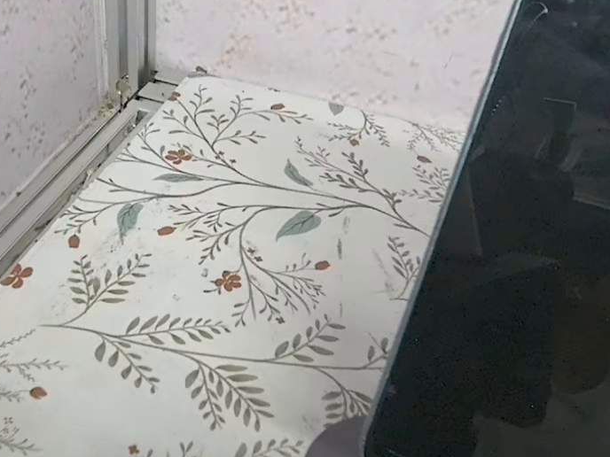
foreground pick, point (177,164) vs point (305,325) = point (305,325)
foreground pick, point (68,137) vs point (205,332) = point (205,332)
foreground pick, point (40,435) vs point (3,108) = point (40,435)
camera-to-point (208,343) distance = 268 millimeters
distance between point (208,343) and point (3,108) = 212 millimeters
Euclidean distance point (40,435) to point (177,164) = 188 millimeters
